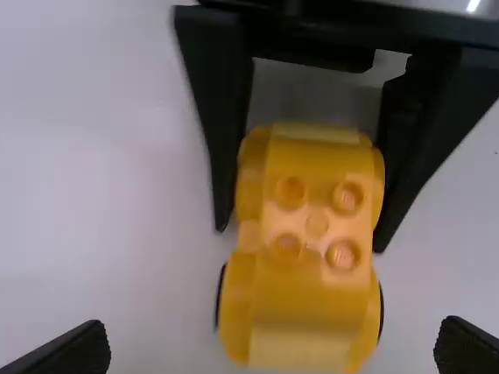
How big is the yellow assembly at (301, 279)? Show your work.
Real size ≈ 8.3 cm
Edge pixels: (295, 370), (314, 125)
Apparent size = sqrt((314 - 295)^2 + (370 - 125)^2) = 246 px
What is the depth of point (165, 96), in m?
0.165
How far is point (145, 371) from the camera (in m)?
0.140
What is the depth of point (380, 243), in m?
0.135
